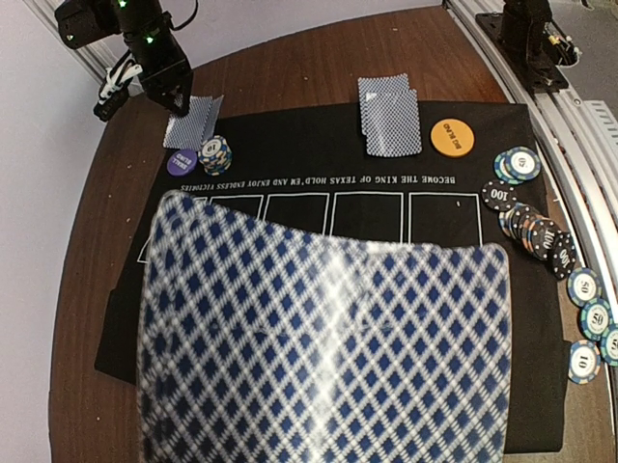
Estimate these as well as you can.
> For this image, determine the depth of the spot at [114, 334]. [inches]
12.6 inches
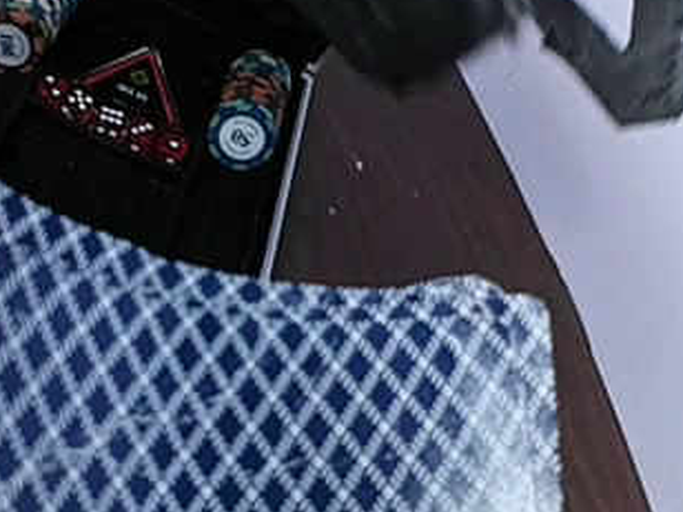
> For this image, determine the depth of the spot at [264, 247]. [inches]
15.2 inches
